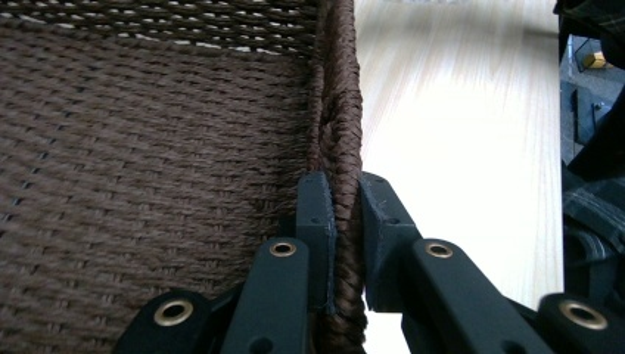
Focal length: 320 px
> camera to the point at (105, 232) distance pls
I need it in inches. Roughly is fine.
Looks like 8 in.
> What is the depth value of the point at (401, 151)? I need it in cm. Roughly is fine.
Its depth is about 26 cm.
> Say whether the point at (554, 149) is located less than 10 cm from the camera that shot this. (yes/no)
no
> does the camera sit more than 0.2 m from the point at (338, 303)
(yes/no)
no
